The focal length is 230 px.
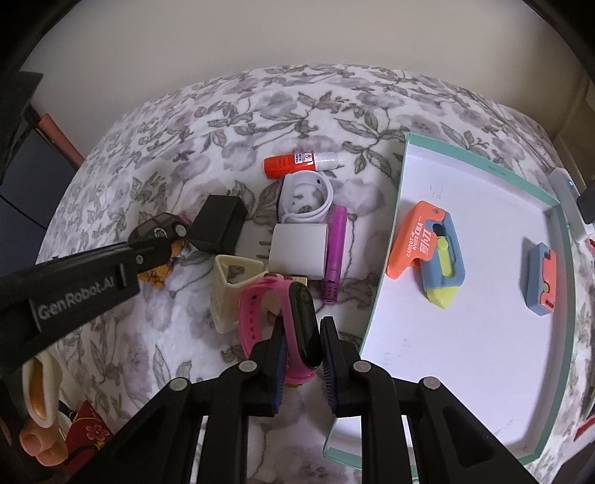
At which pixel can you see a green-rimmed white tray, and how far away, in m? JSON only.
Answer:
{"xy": [465, 354], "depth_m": 0.138}

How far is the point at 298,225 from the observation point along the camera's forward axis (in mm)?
176

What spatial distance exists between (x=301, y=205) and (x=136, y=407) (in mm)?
281

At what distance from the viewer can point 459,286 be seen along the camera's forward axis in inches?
5.60

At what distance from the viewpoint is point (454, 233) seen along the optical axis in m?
0.157

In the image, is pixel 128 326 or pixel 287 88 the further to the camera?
pixel 287 88

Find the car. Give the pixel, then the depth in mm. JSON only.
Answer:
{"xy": [156, 227], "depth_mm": 138}

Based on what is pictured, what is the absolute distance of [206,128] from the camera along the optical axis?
0.297 m

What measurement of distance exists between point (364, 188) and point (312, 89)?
221 millimetres

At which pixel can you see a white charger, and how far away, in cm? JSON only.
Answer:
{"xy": [299, 250], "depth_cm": 16.8}

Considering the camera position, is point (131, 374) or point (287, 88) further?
point (287, 88)

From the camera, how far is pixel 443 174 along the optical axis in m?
0.198

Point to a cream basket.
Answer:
(232, 287)

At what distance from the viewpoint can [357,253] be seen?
0.614ft

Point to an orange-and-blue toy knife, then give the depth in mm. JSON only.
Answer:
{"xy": [428, 250], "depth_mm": 154}

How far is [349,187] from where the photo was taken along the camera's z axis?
8.33 inches

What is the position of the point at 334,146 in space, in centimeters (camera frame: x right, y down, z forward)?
(3.7, -13.1, 23.5)

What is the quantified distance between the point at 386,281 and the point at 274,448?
16.5 centimetres

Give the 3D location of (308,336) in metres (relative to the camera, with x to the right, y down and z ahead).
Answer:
(0.003, 0.034, 0.102)

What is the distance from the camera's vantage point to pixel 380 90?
270 mm

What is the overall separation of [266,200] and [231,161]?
88mm

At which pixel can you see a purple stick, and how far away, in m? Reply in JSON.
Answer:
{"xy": [337, 250], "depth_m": 0.173}

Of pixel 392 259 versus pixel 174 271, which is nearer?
pixel 392 259
